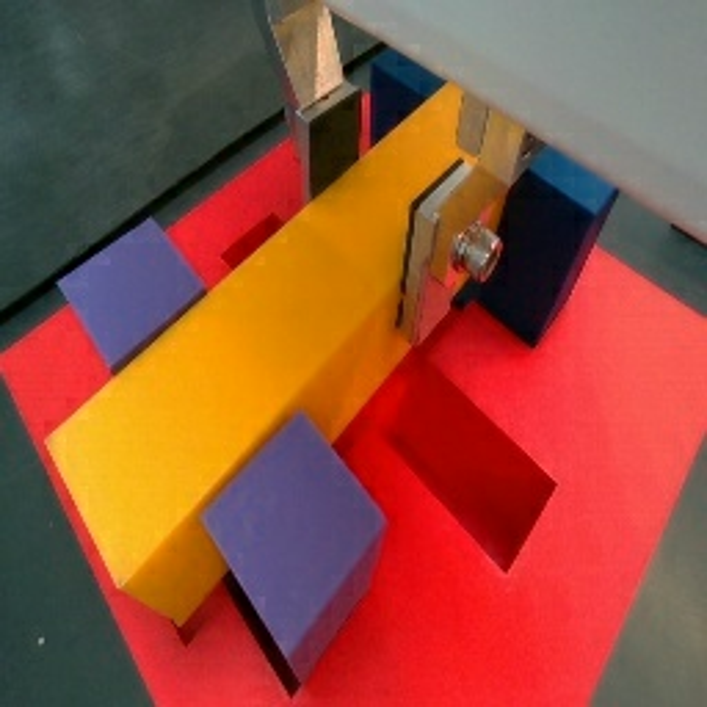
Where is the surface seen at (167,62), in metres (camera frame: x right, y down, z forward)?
(-0.129, -0.160, 0.310)

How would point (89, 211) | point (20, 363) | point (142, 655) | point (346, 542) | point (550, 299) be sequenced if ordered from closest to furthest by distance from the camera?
point (346, 542)
point (142, 655)
point (550, 299)
point (20, 363)
point (89, 211)

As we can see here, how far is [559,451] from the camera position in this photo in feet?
0.529

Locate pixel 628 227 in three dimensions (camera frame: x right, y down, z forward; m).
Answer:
(0.194, -0.066, 0.293)

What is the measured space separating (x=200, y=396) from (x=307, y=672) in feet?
0.208

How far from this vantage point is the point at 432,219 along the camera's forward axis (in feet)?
0.344

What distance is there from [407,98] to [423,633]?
15.0 centimetres

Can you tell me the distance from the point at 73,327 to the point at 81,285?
8.1cm

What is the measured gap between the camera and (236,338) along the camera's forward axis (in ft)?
0.373

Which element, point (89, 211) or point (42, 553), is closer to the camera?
point (42, 553)

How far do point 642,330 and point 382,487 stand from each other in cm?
12.7

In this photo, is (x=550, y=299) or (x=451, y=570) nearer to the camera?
(x=451, y=570)

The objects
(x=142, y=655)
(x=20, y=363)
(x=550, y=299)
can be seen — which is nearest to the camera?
(x=142, y=655)

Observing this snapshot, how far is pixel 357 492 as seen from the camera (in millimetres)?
99

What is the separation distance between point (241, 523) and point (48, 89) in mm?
292

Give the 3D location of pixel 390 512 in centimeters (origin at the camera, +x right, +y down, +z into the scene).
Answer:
(1.6, 4.1, 15.2)

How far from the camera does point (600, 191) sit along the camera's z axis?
0.143 m

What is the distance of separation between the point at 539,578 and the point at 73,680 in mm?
187

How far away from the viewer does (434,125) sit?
0.509ft

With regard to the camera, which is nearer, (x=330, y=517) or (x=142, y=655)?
(x=330, y=517)

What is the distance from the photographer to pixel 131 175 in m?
0.301

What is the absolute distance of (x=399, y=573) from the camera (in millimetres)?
143

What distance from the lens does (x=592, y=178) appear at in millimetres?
146
